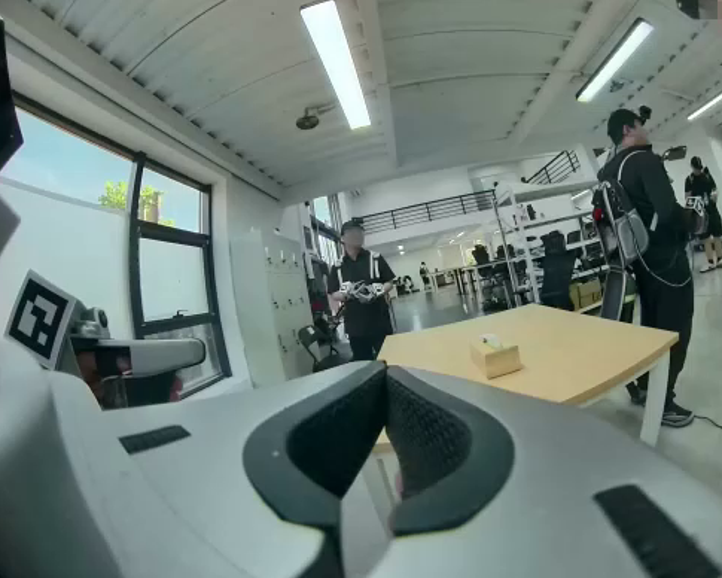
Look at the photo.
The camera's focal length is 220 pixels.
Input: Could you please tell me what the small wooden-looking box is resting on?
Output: The small box is resting on the light wood-coloured table.
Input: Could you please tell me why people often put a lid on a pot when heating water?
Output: A lid keeps heat and steam in, so the water boils faster and less energy is used.
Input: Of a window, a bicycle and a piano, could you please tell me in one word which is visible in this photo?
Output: Window
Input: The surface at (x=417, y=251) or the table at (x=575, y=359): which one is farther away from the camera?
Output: The surface at (x=417, y=251)
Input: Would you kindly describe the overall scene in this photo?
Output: This is a bright, spacious indoor workspace with white walls, long ceiling lights and a railing along an upper level. Several people in dark clothing are standing around, including one wearing a backpack. Grey and black gripper parts fill the foreground, with a light-topped table just beyond them.
